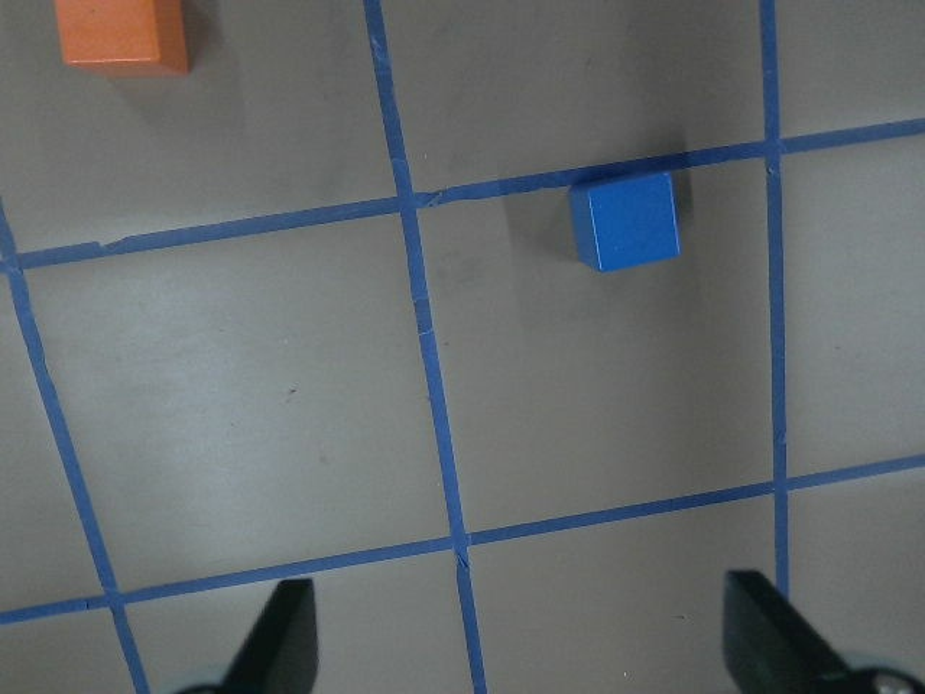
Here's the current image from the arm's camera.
### Find the blue block. Give the pixel, then the depth in inches.
(625,220), 15.0 inches

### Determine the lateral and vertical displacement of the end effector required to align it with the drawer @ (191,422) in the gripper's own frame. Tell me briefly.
I don't see the drawer anywhere in the frame.

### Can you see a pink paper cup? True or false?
False.

